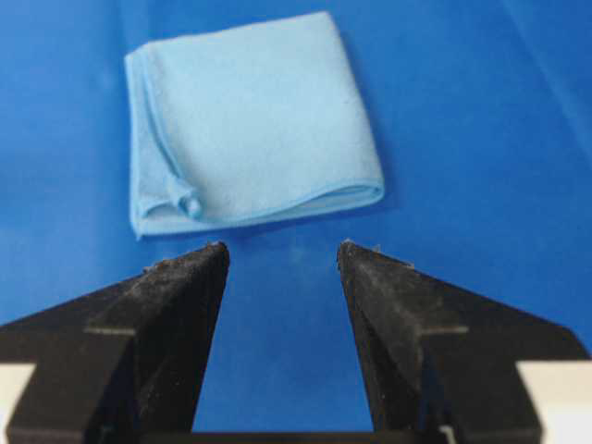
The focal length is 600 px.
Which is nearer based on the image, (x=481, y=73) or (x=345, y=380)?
(x=345, y=380)

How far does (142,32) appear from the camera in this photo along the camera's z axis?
438 millimetres

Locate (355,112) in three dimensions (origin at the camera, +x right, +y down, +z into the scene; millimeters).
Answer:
(40, -75, 381)

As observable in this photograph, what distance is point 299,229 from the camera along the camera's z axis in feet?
1.150

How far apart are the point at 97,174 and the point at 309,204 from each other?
13.5 centimetres

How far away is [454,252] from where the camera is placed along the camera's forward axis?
33.9 cm

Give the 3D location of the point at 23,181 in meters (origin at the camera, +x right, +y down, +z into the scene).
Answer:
(-0.169, -0.031, 0.377)

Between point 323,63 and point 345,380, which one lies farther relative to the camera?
point 323,63

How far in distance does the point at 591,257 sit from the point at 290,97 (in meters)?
0.203

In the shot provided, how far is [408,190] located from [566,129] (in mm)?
111

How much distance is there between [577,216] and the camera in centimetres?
34.6

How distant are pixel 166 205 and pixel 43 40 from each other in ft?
0.608

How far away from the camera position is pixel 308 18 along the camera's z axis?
0.416 meters

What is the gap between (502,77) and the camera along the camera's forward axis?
0.401 metres

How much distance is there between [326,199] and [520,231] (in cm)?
11.3

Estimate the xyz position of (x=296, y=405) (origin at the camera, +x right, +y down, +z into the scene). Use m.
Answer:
(0.002, 0.088, 0.302)

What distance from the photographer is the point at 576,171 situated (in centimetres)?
36.2

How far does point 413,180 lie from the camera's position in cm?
36.3

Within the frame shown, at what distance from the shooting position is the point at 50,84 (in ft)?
1.371

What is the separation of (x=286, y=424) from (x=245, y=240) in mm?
107
